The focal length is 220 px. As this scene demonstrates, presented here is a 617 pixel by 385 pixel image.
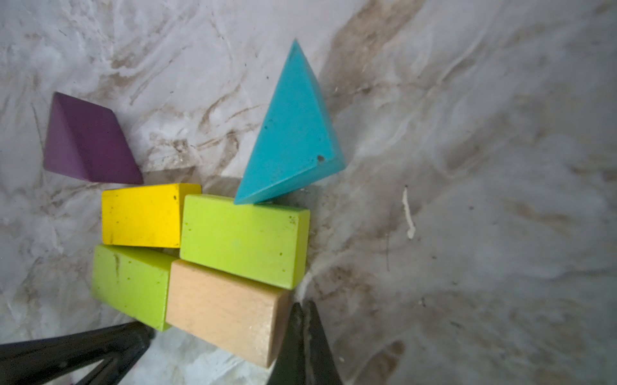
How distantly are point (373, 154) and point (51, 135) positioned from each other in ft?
0.55

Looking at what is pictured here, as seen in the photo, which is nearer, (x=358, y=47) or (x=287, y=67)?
(x=287, y=67)

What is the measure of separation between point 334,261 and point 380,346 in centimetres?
3.6

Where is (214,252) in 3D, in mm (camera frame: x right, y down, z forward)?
(-41, 26, 98)

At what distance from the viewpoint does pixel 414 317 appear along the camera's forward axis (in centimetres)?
8.4

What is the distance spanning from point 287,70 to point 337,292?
84 millimetres

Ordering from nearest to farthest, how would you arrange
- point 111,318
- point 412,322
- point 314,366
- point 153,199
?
point 314,366 → point 412,322 → point 153,199 → point 111,318

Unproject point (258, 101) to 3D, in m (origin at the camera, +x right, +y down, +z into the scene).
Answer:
(-0.023, -0.042, 0.109)

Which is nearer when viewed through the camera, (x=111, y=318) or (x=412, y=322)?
(x=412, y=322)

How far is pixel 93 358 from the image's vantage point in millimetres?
109

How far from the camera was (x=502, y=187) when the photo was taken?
0.08 metres

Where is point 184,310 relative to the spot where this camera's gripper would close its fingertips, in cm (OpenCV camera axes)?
(-5.8, 0.3, 0.9)

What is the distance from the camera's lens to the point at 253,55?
0.362 feet

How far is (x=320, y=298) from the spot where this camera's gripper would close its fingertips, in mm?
9

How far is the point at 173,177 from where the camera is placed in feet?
0.42

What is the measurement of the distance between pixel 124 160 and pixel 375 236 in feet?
0.49

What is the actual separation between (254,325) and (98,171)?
11.1 cm

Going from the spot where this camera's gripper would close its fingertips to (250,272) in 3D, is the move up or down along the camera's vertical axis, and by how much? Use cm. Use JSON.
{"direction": "up", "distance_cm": 1.8}

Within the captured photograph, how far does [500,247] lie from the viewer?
0.248 feet

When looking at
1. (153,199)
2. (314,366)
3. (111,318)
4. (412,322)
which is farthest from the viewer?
(111,318)

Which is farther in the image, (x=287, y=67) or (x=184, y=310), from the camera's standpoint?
(x=184, y=310)

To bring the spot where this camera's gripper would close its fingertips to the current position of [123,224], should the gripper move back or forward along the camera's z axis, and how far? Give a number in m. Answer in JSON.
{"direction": "forward", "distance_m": 0.023}

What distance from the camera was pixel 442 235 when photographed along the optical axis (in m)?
0.08

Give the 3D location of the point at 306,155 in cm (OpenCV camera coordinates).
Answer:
(0.1, -1.1, 6.9)

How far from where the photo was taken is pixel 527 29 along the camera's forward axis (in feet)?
0.24

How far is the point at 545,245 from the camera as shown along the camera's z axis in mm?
72

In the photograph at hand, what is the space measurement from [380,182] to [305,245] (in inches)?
1.59
